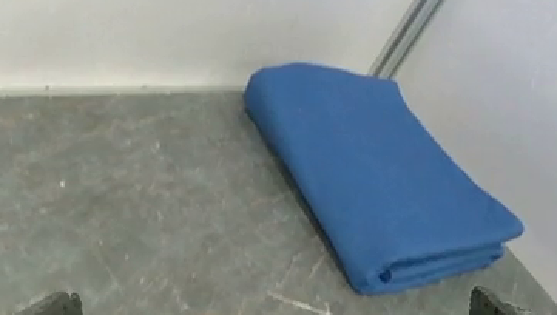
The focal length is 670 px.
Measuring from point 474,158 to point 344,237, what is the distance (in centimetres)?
34.7

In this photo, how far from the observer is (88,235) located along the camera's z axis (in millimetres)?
585

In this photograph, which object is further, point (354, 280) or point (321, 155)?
point (321, 155)

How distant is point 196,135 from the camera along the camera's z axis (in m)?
0.761

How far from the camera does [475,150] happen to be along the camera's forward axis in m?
0.944

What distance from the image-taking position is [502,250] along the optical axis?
0.808m

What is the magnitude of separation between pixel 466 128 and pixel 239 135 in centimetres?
35.1

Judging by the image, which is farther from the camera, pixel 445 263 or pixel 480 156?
pixel 480 156

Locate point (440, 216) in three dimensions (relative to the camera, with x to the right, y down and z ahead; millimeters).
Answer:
(181, 67, 741)

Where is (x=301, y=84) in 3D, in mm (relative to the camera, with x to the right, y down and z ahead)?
(28, -85, 807)

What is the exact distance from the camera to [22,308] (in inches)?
19.87

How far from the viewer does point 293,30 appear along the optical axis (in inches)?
34.84

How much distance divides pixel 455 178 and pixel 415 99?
0.236 meters

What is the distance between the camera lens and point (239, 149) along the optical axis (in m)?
0.776

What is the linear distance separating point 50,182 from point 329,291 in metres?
0.288

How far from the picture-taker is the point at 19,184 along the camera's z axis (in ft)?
1.951

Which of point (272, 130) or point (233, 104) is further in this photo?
point (233, 104)

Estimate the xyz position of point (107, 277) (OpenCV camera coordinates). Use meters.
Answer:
(-0.146, 0.102, 0.561)

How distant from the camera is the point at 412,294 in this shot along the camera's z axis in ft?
2.355

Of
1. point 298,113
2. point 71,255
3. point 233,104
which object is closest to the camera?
point 71,255

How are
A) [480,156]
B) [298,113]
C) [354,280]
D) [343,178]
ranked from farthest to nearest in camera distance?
[480,156]
[298,113]
[343,178]
[354,280]

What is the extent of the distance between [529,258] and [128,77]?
1.858 feet

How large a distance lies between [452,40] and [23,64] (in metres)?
0.582
